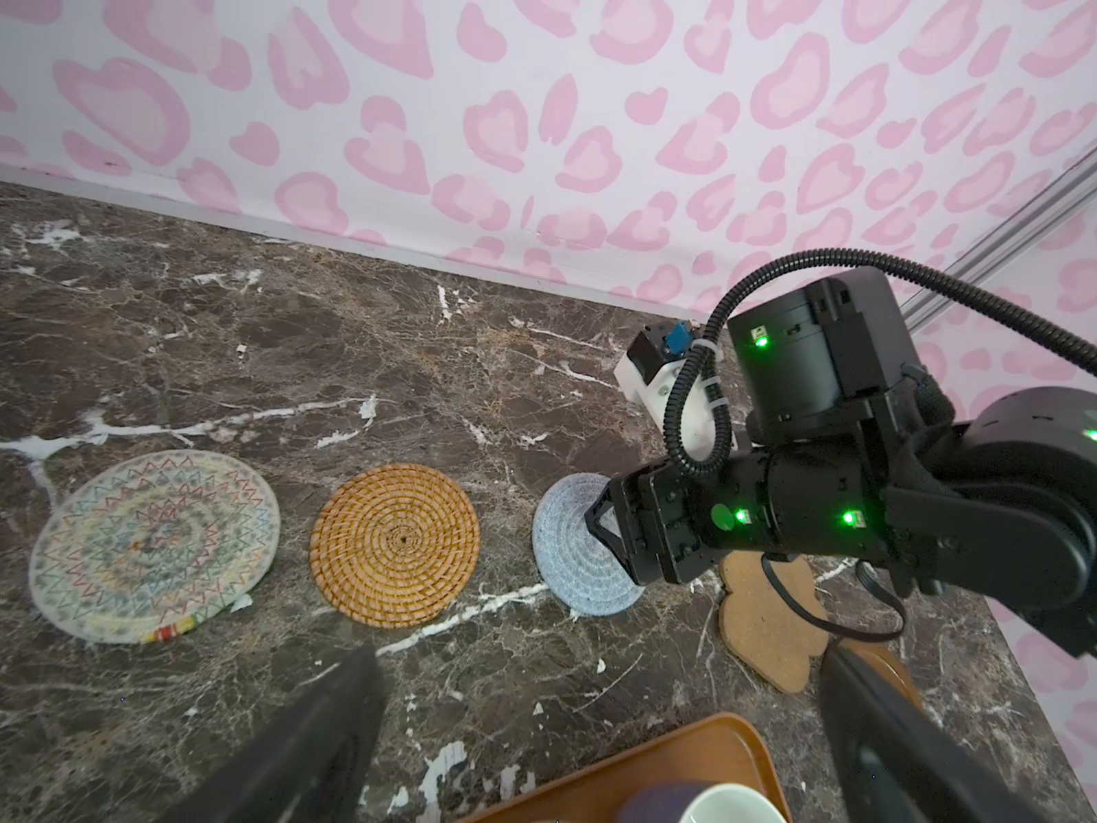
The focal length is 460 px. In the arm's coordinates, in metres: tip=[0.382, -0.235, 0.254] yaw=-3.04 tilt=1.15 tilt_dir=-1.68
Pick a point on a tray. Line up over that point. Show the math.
Tray: at (713, 749)
Spot straight below the gripper: (423, 744)
Error right in the picture ≈ 0.201 m
Error up in the picture ≈ -0.002 m
Picture right, in the arm's axes = (cos(yaw), sin(yaw)) = (cos(-3.04), sin(-3.04)) = (-0.995, -0.101)
Picture up, in the arm's axes = (-sin(yaw), cos(yaw)) = (0.101, -0.995)
Move = error right × picture right + error up × picture up = 0.201 × (-0.995, -0.101) + (-0.002) × (0.101, -0.995) = (-0.200, -0.018) m
Target = tip + move = (0.382, -0.235) + (-0.200, -0.018) = (0.182, -0.253) m
Length of the move = √((-0.200)² + (-0.018)²) = 0.201 m
Lined up before moving (within 0.02 m)? 0.201 ≥ 0.02, so no
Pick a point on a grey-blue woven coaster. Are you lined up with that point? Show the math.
Grey-blue woven coaster: at (581, 570)
Spot straight below the gripper: (423, 744)
Error right in the picture ≈ 0.094 m
Error up in the picture ≈ 0.105 m
Picture right, in the arm's axes = (cos(yaw), sin(yaw)) = (cos(-3.04), sin(-3.04)) = (-0.995, -0.101)
Picture up, in the arm's axes = (-sin(yaw), cos(yaw)) = (0.101, -0.995)
Move = error right × picture right + error up × picture up = 0.094 × (-0.995, -0.101) + 0.105 × (0.101, -0.995) = (-0.083, -0.114) m
Target = tip + move = (0.382, -0.235) + (-0.083, -0.114) = (0.299, -0.349) m
Length of the move = √((-0.083)² + (-0.114)²) = 0.141 m
Lined up (within 0.02 m)? 0.141 ≥ 0.02, so no
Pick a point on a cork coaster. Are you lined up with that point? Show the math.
Cork coaster: at (393, 544)
Spot straight below the gripper: (423, 744)
Error right in the picture ≈ -0.042 m
Error up in the picture ≈ 0.106 m
Picture right, in the arm's axes = (cos(yaw), sin(yaw)) = (cos(-3.04), sin(-3.04)) = (-0.995, -0.101)
Picture up, in the arm's axes = (-sin(yaw), cos(yaw)) = (0.101, -0.995)
Move = error right × picture right + error up × picture up = -0.042 × (-0.995, -0.101) + 0.106 × (0.101, -0.995) = (0.052, -0.101) m
Target = tip + move = (0.382, -0.235) + (0.052, -0.101) = (0.434, -0.336) m
Length of the move = √(0.052² + (-0.101)²) = 0.114 m
Lined up (within 0.02 m)? 0.114 ≥ 0.02, so no
